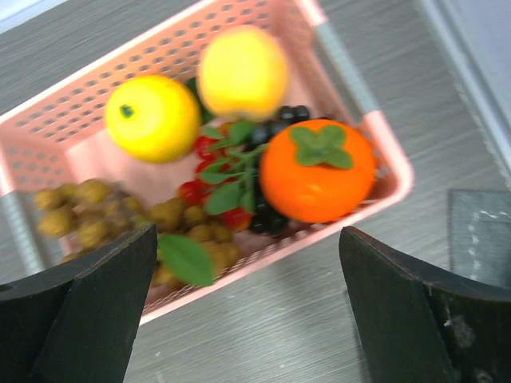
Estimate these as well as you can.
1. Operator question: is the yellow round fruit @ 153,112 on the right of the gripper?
nope
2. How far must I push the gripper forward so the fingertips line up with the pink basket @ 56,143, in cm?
16.4 cm
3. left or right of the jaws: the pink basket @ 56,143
left
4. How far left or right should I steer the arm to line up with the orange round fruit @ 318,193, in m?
0.046 m right
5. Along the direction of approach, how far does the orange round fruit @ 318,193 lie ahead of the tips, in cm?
5.1 cm
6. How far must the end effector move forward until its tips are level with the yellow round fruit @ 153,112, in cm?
13.7 cm
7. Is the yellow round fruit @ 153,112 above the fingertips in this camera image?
yep
